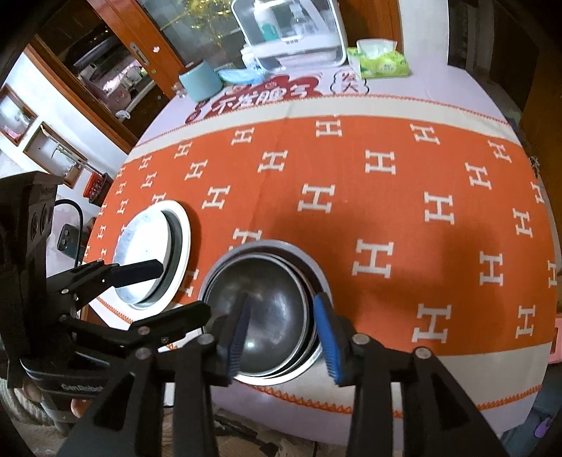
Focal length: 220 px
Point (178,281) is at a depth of 291 millimeters.
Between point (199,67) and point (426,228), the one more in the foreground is point (426,228).
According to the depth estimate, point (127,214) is 441 millimeters from the camera.
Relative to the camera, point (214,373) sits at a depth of 64 millimeters.
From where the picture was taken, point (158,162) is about 478 millimeters away.
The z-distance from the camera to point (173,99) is 698 millimeters.
